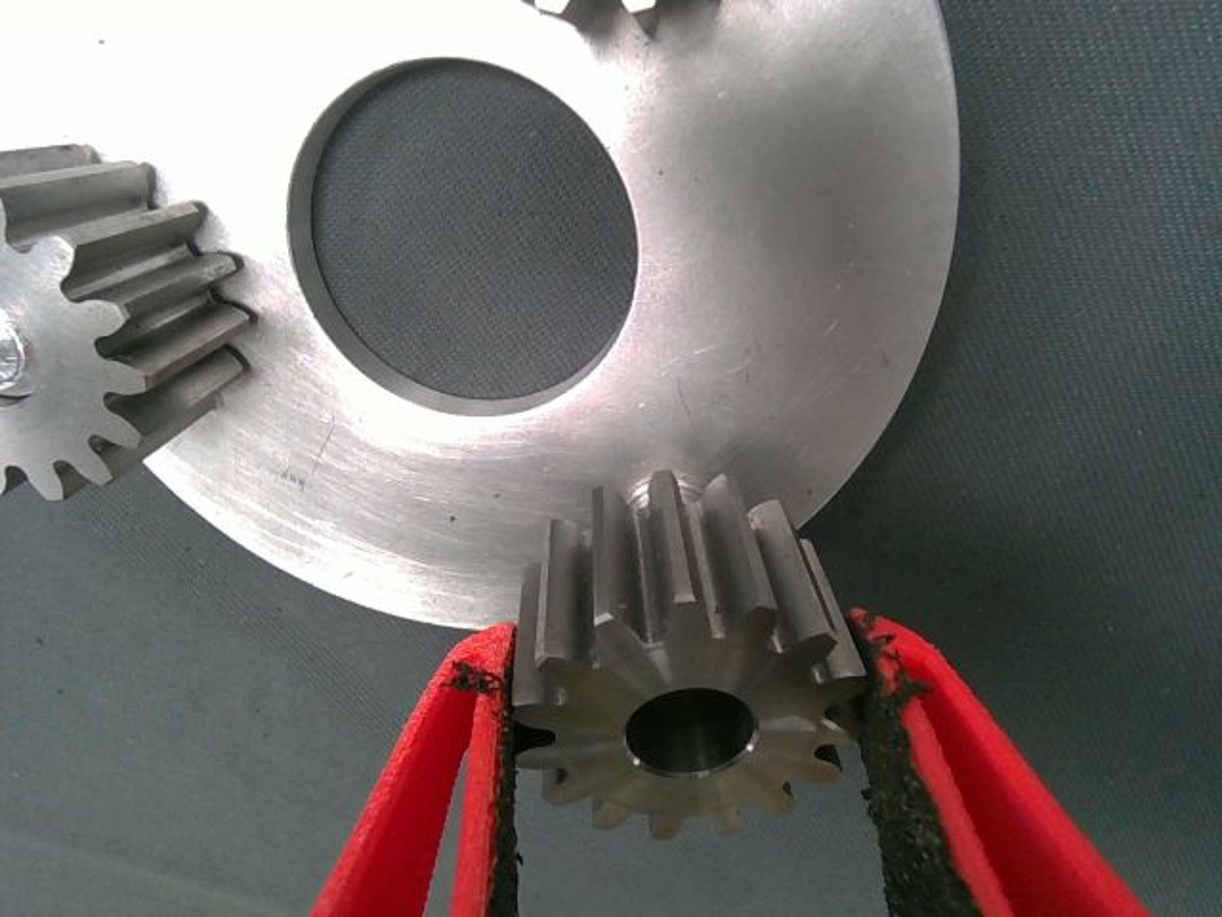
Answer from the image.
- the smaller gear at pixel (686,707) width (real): 39 mm.
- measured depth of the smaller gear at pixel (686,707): 91 mm.
